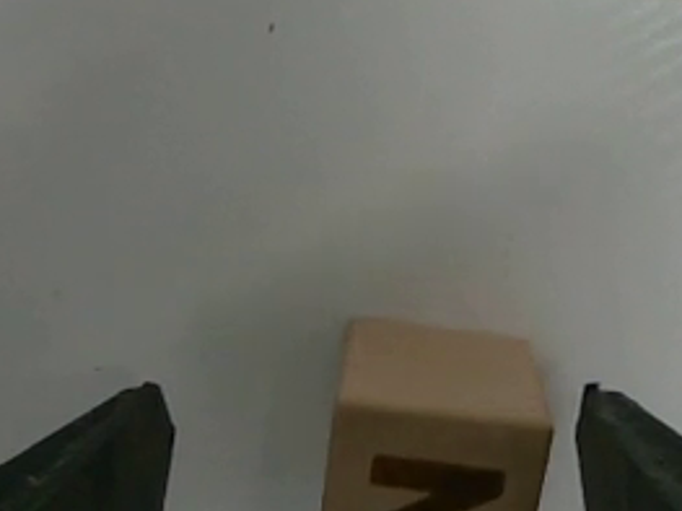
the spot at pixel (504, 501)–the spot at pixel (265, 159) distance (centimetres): 6.2
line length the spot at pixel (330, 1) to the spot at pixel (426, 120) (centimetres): 2.2
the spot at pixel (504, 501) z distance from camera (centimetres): 13.9
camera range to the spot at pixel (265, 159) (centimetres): 15.6
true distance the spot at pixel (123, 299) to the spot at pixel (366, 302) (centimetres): 3.9
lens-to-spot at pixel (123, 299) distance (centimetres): 16.5
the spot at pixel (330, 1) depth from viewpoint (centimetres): 14.7
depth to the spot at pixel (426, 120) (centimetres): 15.2
